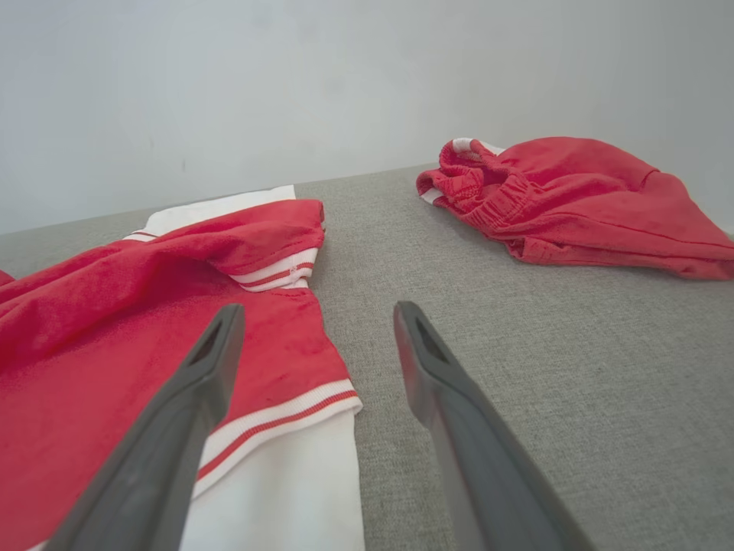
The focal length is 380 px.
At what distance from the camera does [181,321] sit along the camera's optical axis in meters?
0.20

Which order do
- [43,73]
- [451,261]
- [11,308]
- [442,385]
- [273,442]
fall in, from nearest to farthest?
[442,385] → [273,442] → [11,308] → [451,261] → [43,73]

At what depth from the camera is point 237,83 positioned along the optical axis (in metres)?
0.50

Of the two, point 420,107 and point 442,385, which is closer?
point 442,385

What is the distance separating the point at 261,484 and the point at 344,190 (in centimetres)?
28.5

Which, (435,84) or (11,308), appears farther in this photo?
(435,84)

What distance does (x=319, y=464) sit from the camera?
0.14 meters

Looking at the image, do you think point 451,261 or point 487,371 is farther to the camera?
point 451,261

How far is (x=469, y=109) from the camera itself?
1.887 feet

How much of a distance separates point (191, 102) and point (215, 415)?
53.6 centimetres

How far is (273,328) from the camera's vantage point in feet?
0.63

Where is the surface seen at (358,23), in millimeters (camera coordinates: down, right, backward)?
(-319, -12, -497)

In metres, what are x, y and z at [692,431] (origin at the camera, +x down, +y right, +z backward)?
(0.063, 0.132, -0.154)

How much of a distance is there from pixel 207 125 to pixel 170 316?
408mm

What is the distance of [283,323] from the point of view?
194mm

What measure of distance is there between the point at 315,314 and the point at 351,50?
443 mm

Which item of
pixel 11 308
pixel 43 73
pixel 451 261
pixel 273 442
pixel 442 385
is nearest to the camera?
pixel 442 385

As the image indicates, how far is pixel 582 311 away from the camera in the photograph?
21.1 cm

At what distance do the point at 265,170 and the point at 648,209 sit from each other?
18.54 inches

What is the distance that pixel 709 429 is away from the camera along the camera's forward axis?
0.15m

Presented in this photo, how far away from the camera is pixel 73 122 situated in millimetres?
484

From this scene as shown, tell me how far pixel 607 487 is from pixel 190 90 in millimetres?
580

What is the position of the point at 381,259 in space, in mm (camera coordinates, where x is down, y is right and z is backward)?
(-10, 10, -254)
